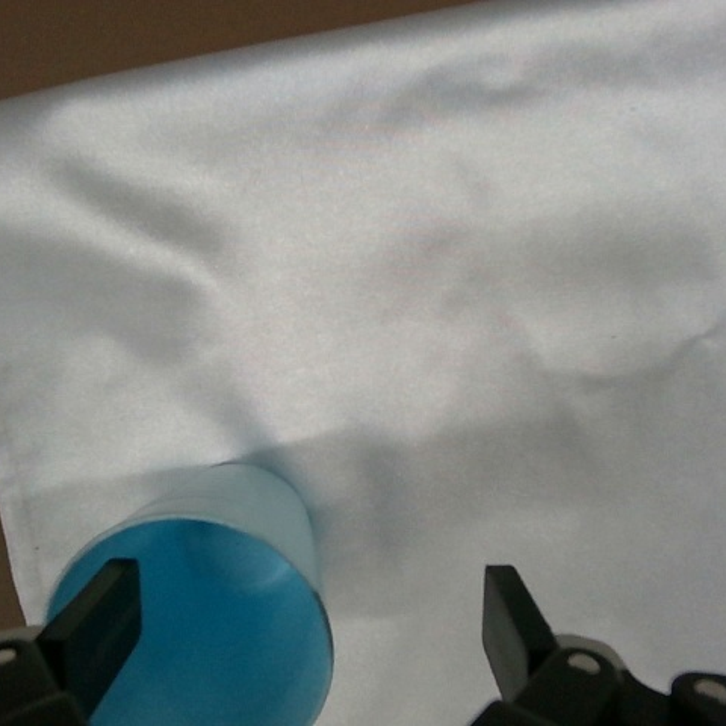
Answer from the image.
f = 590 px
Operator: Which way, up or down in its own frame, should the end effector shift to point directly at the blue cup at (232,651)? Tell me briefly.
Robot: The gripper should go down.
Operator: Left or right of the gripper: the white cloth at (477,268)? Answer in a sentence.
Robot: Relative to the end effector, the white cloth at (477,268) falls on the right.
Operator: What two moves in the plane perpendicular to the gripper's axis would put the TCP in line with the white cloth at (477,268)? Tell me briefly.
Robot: Shift 58 mm right and 95 mm up.
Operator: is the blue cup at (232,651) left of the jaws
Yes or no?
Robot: Yes
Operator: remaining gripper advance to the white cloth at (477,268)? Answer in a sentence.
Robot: The approach-axis offset between the TCP and the white cloth at (477,268) is 66 mm.
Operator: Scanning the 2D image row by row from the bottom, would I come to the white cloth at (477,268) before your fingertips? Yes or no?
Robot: No.
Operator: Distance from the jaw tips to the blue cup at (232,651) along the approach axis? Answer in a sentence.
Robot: The axial distance from the jaws to the blue cup at (232,651) is 34 mm.
